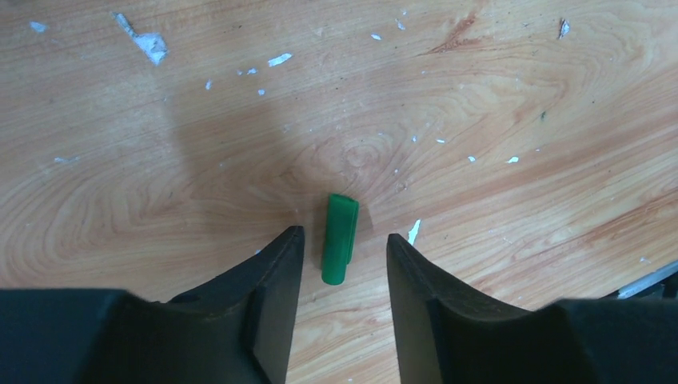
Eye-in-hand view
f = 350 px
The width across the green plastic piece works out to 1.3 cm.
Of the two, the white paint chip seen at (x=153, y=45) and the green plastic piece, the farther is the green plastic piece.
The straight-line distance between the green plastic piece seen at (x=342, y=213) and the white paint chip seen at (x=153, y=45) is 9.1 cm.
